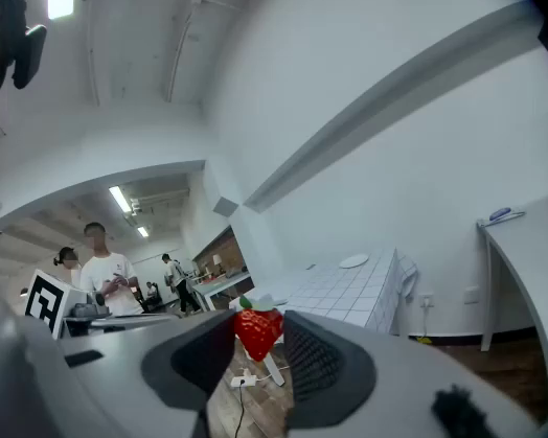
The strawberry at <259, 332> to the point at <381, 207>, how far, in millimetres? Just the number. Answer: 876
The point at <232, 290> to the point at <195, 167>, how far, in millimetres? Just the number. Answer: 2374
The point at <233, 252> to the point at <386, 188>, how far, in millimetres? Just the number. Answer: 2114
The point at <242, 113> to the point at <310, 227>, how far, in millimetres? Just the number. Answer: 1147
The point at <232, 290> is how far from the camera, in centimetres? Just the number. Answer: 290.8
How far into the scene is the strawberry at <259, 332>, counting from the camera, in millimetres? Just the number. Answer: 92
